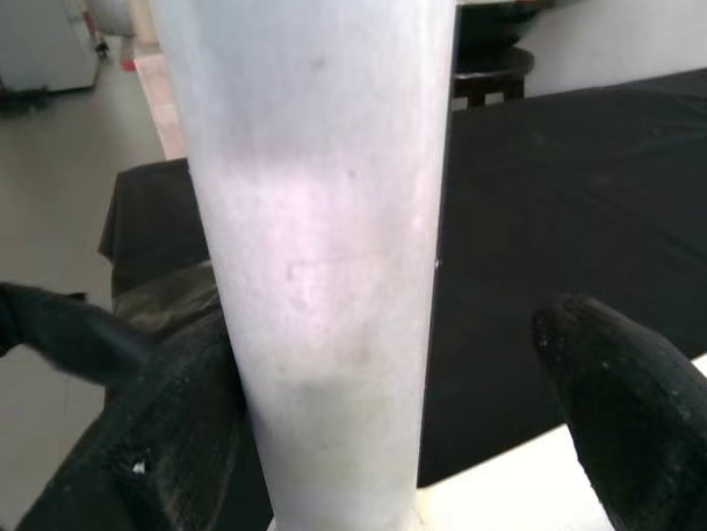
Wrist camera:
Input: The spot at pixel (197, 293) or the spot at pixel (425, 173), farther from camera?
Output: The farther one is the spot at pixel (197, 293).
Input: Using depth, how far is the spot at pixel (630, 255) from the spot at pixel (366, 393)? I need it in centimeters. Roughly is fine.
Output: My estimate is 34 cm.
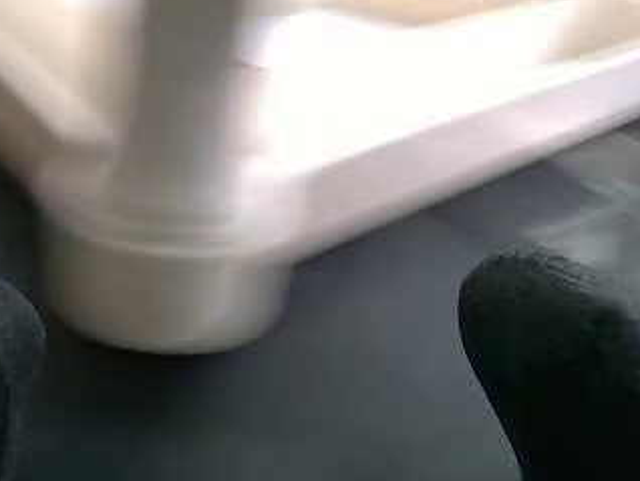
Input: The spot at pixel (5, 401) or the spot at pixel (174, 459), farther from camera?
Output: The farther one is the spot at pixel (174, 459).
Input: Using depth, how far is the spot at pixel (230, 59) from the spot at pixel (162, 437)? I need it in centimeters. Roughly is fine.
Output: My estimate is 9 cm.
